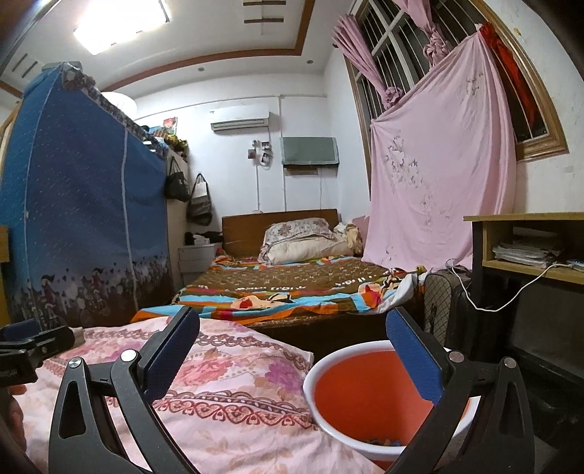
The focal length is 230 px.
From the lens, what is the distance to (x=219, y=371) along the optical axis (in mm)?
257

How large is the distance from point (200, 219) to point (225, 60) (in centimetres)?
231.5

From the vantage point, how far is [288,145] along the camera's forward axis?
2694 millimetres

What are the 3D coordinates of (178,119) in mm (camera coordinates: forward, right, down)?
(2597, -1597, -1794)

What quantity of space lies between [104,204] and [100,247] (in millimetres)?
250

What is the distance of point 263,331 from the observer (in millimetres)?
714

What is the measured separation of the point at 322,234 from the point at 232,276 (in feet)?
3.37

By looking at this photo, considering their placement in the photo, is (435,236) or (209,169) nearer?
(435,236)

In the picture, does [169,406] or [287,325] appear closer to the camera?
[169,406]

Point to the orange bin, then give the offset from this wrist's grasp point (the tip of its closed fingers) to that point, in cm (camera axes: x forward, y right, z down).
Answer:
[368,394], offset (22.2, 15.6, 26.3)

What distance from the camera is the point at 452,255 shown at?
95.5 cm

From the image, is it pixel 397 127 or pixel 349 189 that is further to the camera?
pixel 349 189

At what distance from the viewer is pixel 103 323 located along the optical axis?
82.3 centimetres

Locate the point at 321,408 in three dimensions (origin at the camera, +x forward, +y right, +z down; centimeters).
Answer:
(29.8, 5.3, 27.5)

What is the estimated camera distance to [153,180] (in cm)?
159.7

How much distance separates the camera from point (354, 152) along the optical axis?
7.221 feet

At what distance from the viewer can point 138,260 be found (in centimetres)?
129.2

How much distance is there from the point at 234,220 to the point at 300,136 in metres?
1.39
